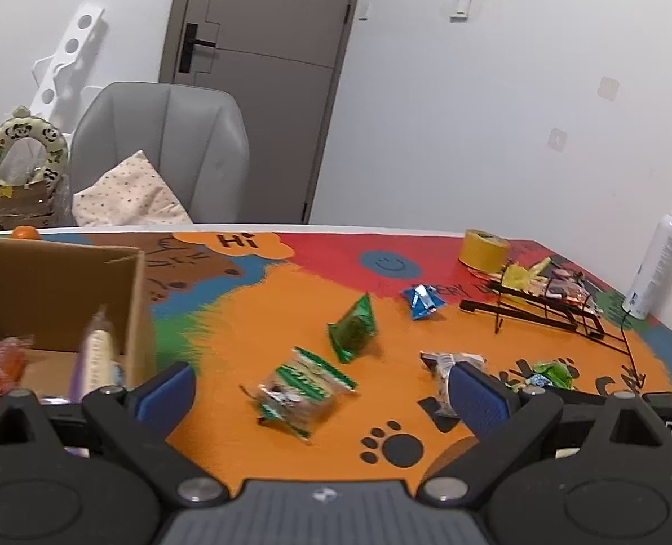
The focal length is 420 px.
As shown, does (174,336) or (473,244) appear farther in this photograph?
(473,244)

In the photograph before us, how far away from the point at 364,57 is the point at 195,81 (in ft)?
2.574

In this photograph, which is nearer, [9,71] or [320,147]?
[9,71]

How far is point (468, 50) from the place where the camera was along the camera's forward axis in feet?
3.910

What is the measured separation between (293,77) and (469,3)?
99.3 centimetres

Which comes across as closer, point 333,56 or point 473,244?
point 473,244

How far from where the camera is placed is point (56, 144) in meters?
1.278

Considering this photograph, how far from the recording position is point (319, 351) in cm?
39.3

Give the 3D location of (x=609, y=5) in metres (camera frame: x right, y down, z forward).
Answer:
(0.685, -0.657, 0.718)

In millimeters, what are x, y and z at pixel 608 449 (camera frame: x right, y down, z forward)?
(52, 34, 63)

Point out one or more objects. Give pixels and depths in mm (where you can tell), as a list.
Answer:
- blue pack (422,299): 486 mm
- white spray bottle (655,263): 621 mm
- green triangular pack (354,329): 387 mm
- green-striped cracker pack (305,389): 310 mm
- yellow tape roll (484,249): 655 mm
- black wire rack (542,308)

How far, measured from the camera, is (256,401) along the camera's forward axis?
29.6 cm

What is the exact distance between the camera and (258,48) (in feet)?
5.738

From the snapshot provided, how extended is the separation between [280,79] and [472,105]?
104.7 centimetres

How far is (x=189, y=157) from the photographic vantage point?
1032mm

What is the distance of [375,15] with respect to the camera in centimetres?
166.3

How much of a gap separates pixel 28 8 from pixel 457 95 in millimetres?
1805

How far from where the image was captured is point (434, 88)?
1.355 meters
